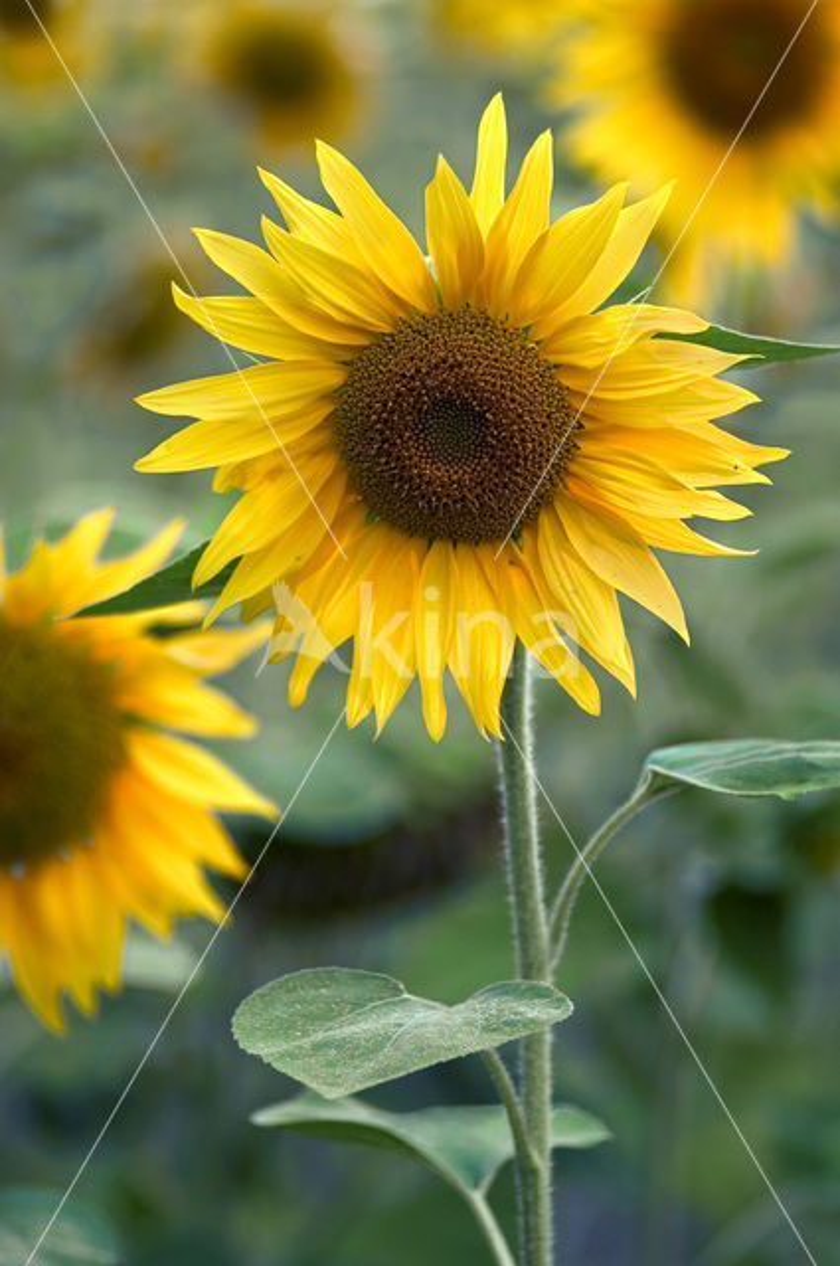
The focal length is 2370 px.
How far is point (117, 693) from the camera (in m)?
0.848
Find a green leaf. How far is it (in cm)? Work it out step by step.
Position in the image: (429, 1132)
Endpoints: (255, 1116), (603, 1140)
Apparent size = √((603 - 255)² + (1140 - 1116)²) = 349 px
True size ≈ 11.0 cm
Distance = focal length · true size / apparent size = 2370 · 11.0 / 349 = 74.7 cm
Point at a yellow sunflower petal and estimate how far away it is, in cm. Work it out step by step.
Position in the image: (248, 392)
Endpoints: (137, 402), (344, 376)
Apparent size = √((344 - 137)² + (402 - 376)²) = 209 px
True size ≈ 5.7 cm
Distance = focal length · true size / apparent size = 2370 · 5.7 / 209 = 64.6 cm
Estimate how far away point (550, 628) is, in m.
0.650
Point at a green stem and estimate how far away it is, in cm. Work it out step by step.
Position in the image: (526, 952)
Endpoints: (520, 649), (544, 1261)
Apparent size = √((544 - 520)² + (1261 - 649)²) = 612 px
True size ≈ 17.1 cm
Distance = focal length · true size / apparent size = 2370 · 17.1 / 612 = 66.2 cm
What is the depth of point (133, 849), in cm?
88.1
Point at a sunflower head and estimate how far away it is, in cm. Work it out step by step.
Position in the image: (453, 436)
Endpoints: (204, 234), (684, 632)
Apparent size = √((684 - 204)² + (632 - 234)²) = 624 px
True size ≈ 17.2 cm
Distance = focal length · true size / apparent size = 2370 · 17.2 / 624 = 65.3 cm
